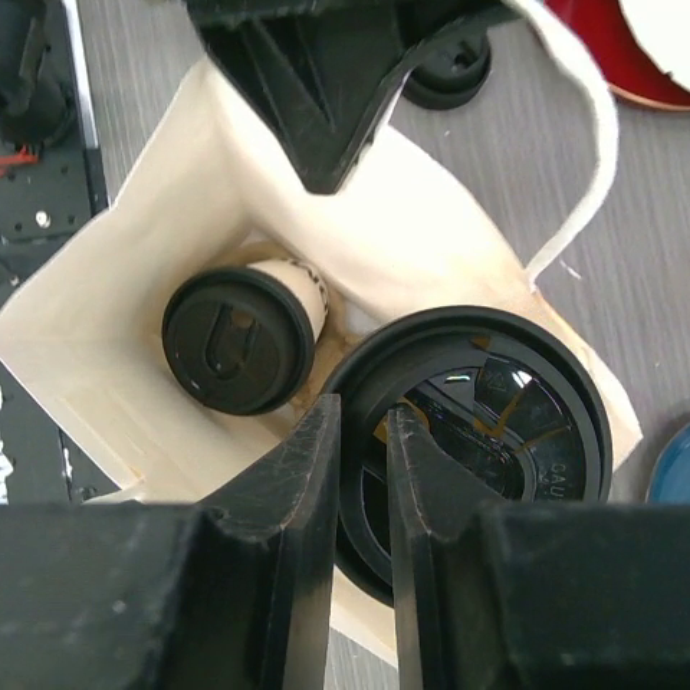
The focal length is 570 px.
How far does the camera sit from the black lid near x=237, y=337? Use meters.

~0.304 meters.

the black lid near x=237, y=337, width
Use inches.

~3.3 inches.

